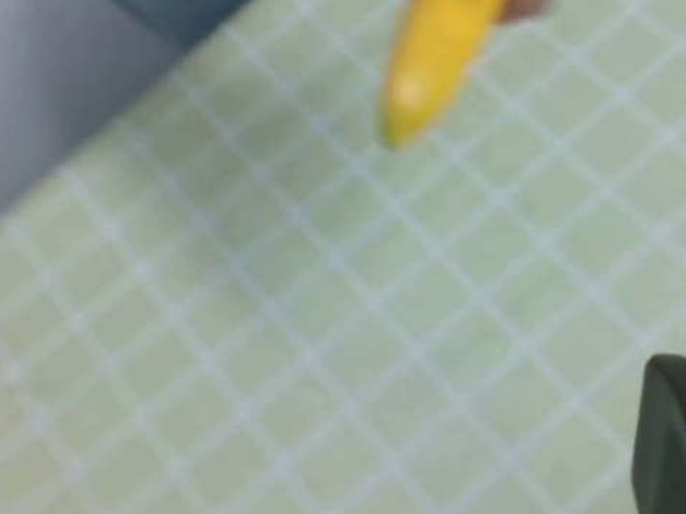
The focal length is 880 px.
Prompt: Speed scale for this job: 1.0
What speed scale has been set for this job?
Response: The speed scale is set to 1.0.

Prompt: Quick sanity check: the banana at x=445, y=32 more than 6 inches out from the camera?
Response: Yes.

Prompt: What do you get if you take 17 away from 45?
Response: Taking 17 away from 45 leaves 28.

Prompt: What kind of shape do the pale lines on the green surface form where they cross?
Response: The crossing lines form a grid of small squares.

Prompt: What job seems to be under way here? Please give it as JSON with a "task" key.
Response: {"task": "handling or reaching for a yellow object above a checked surface"}

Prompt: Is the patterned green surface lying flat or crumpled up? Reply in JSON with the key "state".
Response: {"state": "flat"}

